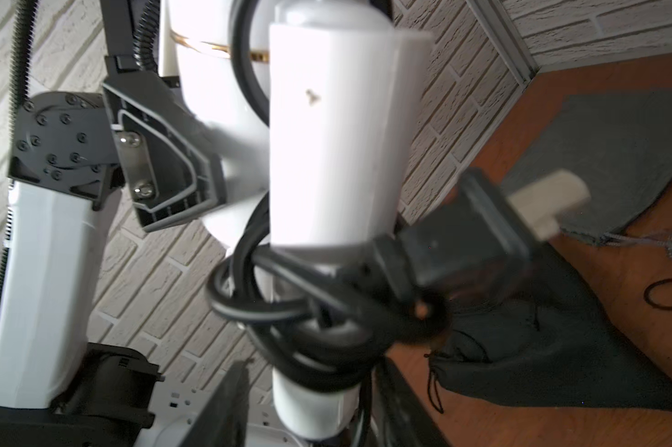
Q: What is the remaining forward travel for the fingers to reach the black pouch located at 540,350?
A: 15.9 cm
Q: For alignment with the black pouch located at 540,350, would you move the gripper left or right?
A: Right
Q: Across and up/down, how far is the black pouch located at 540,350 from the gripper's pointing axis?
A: 23.2 cm to the right / 18.1 cm down
